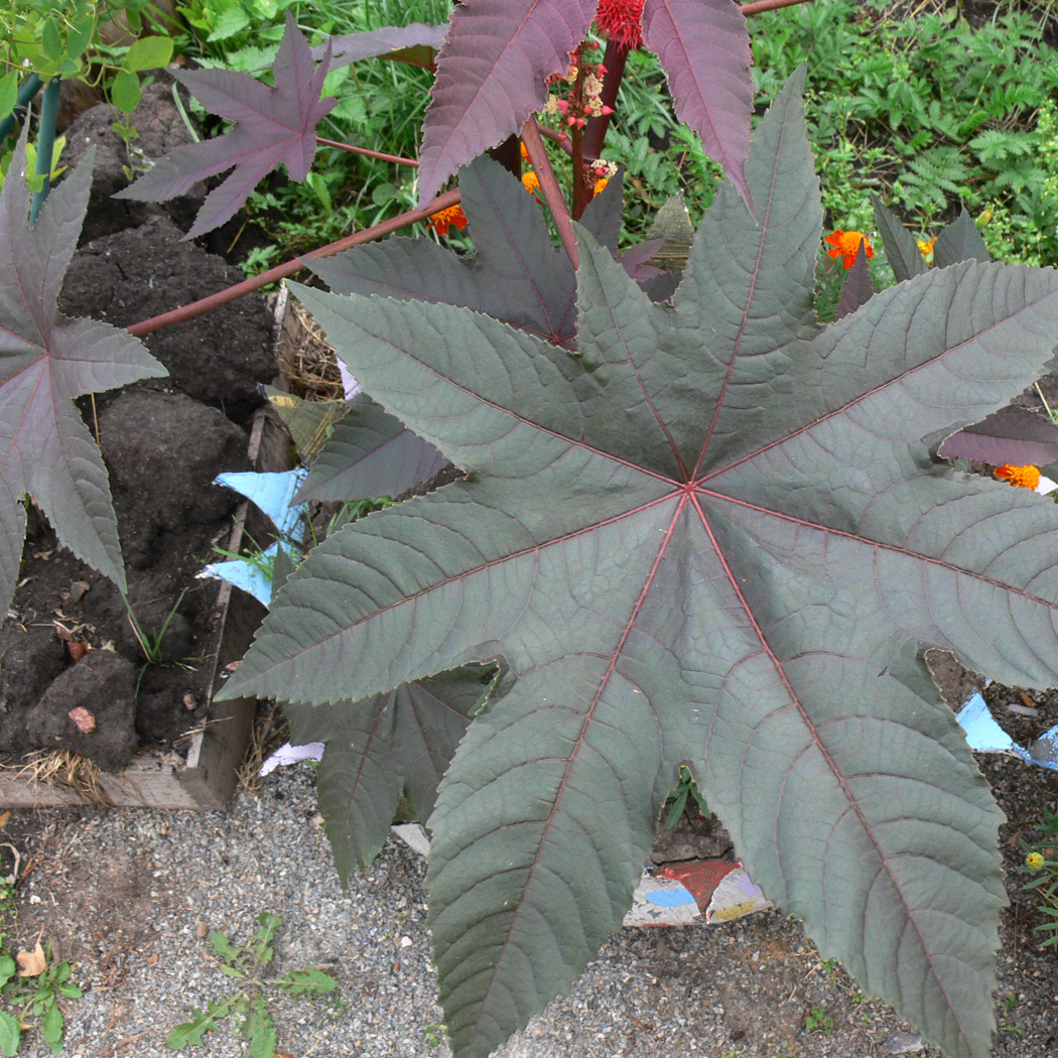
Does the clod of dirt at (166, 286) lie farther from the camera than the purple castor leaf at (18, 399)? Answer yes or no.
yes
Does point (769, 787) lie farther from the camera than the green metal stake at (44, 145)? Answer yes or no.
no
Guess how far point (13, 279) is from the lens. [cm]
I'd estimate 55.6 centimetres.
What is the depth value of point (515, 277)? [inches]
Roughly 22.9 inches from the viewpoint.
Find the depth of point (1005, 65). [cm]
110.4 centimetres from the camera.
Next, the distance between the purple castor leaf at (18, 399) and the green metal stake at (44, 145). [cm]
My estimate is 19.4 centimetres.
